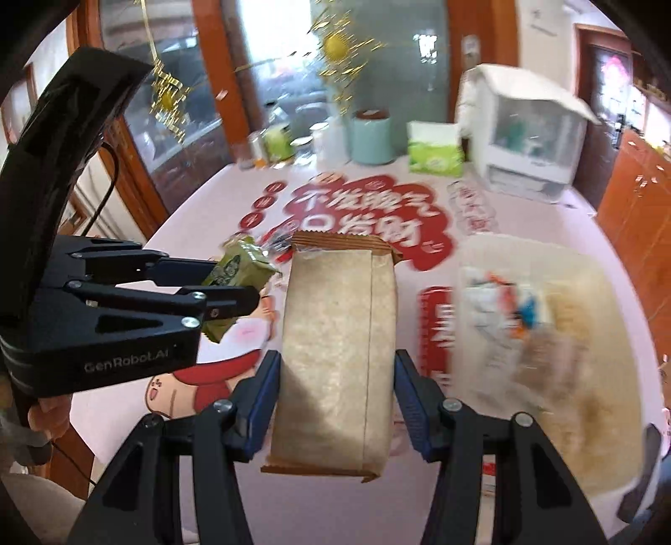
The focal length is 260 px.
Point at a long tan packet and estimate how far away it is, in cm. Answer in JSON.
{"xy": [331, 426], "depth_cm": 9.3}
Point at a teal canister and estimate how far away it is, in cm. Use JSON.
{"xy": [371, 125], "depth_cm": 50.6}
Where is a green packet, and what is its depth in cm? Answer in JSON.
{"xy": [427, 157], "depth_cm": 50.9}
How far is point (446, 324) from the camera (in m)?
0.292
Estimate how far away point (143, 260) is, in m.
0.123
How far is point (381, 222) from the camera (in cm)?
43.4
